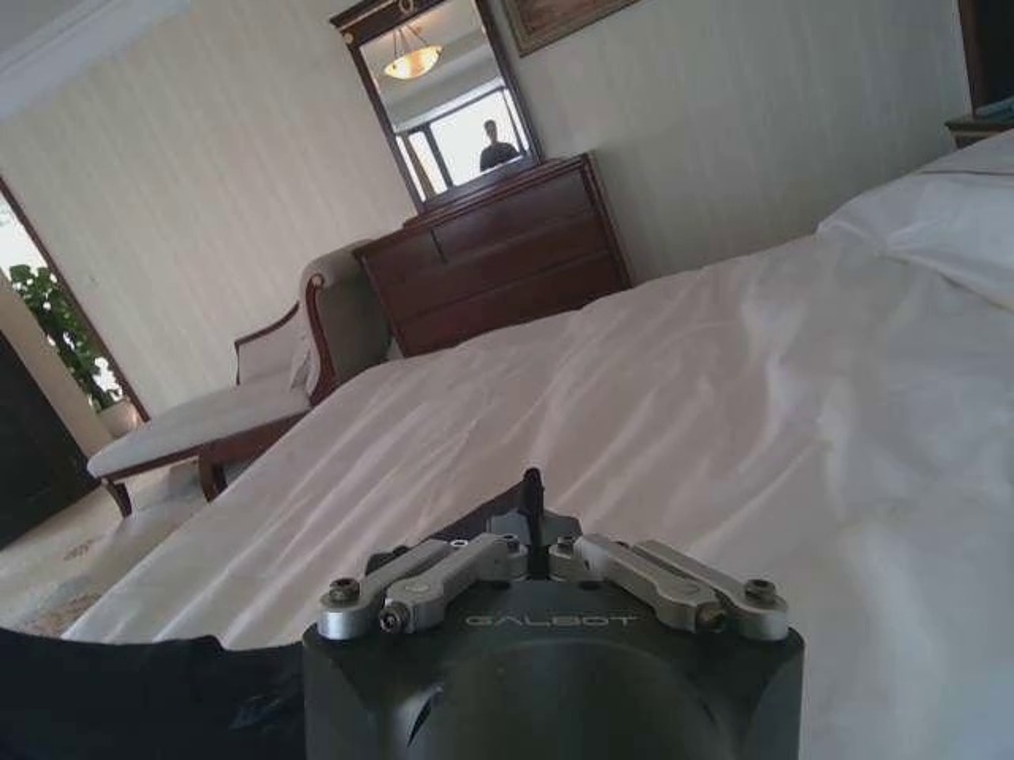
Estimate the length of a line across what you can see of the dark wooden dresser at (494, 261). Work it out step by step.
Real size ≈ 112.4 cm
Opposite edges: (384, 307), (607, 216)
Apparent size = √((607 − 384)² + (307 − 216)²) = 241 px
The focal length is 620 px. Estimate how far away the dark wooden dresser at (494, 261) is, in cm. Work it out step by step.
Depth = focal length × real size ÷ apparent size = 620 × 112.4 ÷ 241 = 289.2 cm
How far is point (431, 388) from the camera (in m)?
1.093
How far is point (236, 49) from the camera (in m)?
3.135
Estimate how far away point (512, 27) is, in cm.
286.0
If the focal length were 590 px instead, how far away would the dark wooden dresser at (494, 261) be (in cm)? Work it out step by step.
Depth = focal length × real size ÷ apparent size = 590 × 112.4 ÷ 241 = 275.2 cm
